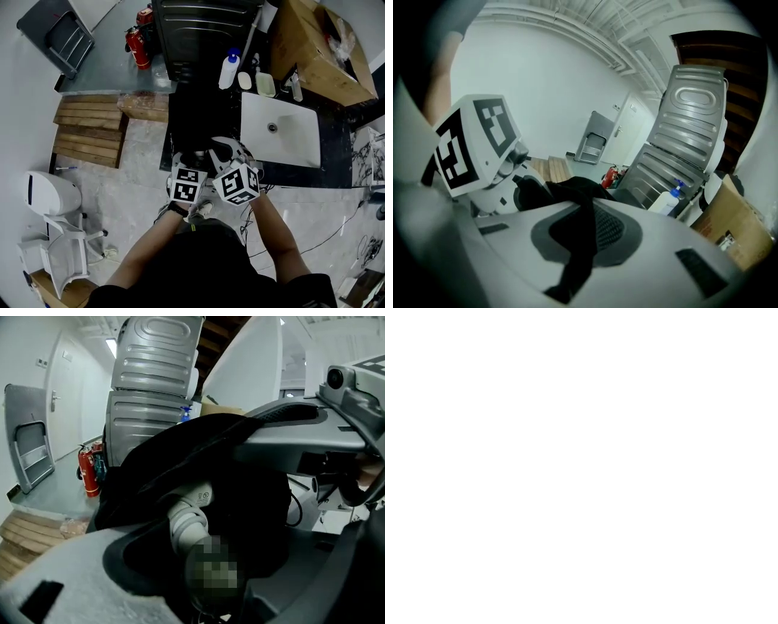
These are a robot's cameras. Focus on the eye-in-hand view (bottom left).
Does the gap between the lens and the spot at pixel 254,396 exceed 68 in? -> no
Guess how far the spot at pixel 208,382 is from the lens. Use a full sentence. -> Seen from the camera, the spot at pixel 208,382 lies at a depth of 178.7 cm.
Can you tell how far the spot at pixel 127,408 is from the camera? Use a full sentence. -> Measured from the camera, the spot at pixel 127,408 is 53.0 cm away.
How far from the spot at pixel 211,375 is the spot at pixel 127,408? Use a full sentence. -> The Euclidean distance from the spot at pixel 127,408 to the spot at pixel 211,375 measures 196.9 cm.
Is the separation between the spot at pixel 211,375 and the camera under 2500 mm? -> yes
